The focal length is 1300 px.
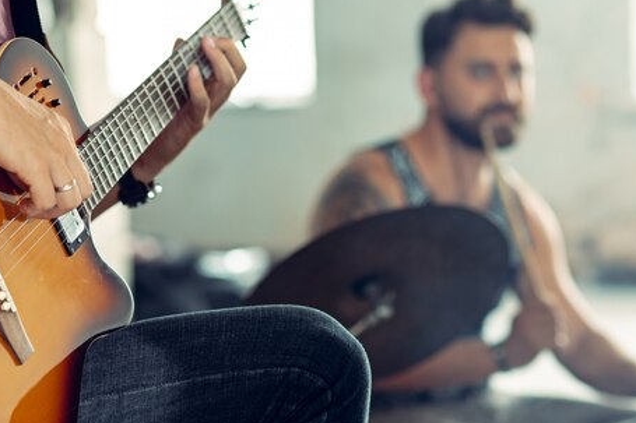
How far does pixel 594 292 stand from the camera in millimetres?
7017

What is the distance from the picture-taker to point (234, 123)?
8413mm

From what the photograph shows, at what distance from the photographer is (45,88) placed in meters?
1.48

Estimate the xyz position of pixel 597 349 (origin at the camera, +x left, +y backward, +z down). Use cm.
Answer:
(-67, -311, 33)

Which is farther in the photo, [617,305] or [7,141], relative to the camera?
[617,305]

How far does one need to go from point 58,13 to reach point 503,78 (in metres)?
1.99

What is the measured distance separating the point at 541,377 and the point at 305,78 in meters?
3.94

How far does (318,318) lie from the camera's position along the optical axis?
55.4 inches

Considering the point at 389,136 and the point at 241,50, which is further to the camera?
the point at 389,136

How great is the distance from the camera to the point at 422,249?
240cm

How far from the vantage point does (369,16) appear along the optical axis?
807 centimetres

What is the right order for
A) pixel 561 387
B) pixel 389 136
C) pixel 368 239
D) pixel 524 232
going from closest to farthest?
pixel 368 239 → pixel 524 232 → pixel 561 387 → pixel 389 136

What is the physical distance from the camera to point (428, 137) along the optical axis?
10.9 ft

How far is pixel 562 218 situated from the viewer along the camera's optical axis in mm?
7623

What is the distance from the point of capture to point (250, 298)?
2238 mm

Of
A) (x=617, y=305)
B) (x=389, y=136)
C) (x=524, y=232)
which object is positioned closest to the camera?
(x=524, y=232)

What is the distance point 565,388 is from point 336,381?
11.4ft

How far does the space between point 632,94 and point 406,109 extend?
1.39 metres

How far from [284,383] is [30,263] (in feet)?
0.98

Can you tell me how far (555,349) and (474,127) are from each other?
636 mm

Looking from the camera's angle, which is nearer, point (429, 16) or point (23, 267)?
point (23, 267)

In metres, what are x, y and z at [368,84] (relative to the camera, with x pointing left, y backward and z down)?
(-0.31, -8.13, -0.79)

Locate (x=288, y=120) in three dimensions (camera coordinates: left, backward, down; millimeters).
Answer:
(188, -8312, -581)
